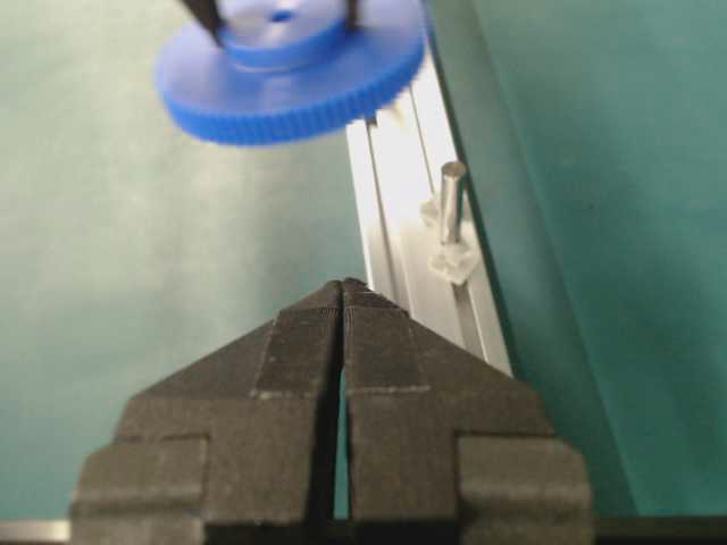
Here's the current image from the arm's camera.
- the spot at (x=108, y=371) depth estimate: 36.7 cm
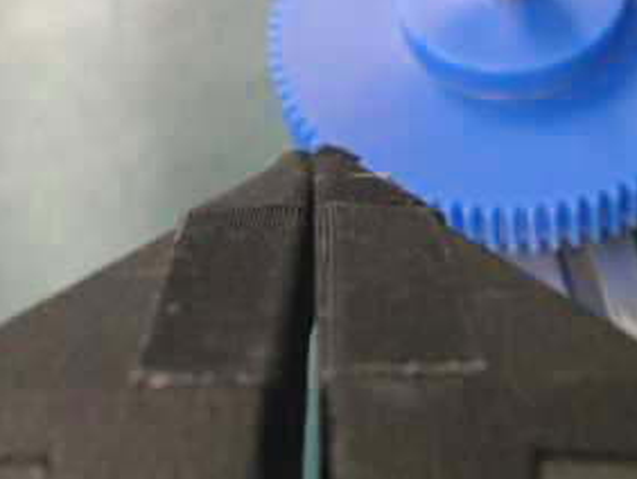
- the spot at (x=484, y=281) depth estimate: 11.3 cm
